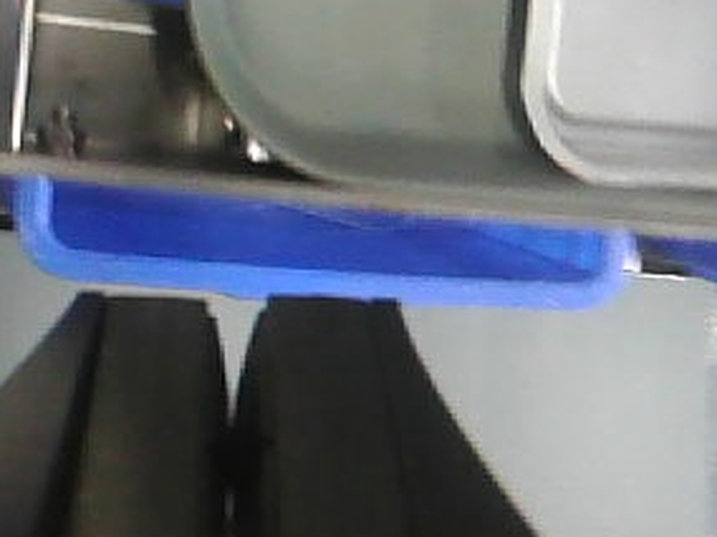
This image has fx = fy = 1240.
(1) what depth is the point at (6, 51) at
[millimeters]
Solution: 192
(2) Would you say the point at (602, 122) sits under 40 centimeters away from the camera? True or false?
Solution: True
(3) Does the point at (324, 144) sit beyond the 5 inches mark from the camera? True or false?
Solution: True
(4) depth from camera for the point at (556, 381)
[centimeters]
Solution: 112.6
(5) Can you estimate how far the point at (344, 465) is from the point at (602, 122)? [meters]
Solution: 0.147
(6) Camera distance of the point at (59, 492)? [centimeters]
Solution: 8.3
